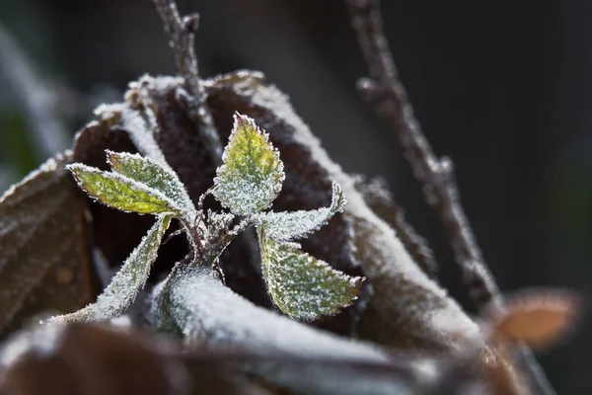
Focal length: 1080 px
Q: What's the depth to the spot at <11, 232>? Give it in cm.
A: 16.3
Q: Work out how far the withered leaf at <346, 231> is from the camera's viewpoint. Give it in cm.
A: 16.3
Q: Where along the depth axis is the spot at <175, 101>, counting from the camera? Give it in cm.
A: 17.1
Q: Please determine how far apart the withered leaf at <346, 231> and the spot at <427, 327> are. Give it in cm.
A: 2.2
Q: how far is it the spot at <245, 80> to the spot at <175, 101>
Give it in cm.
A: 1.2
Q: Does the spot at <245, 80> or the spot at <427, 327> sit farther from the camera?
A: spot at <245, 80>
